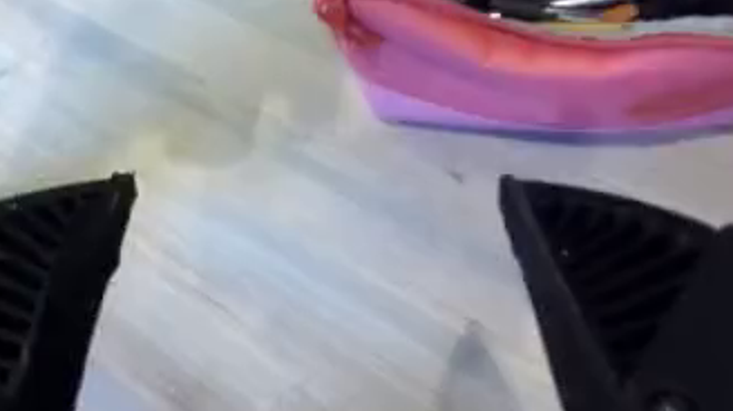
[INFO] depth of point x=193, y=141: 51 centimeters
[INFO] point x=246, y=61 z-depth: 51 centimeters
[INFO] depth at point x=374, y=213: 45 centimeters
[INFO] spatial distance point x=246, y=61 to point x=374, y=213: 13 centimeters
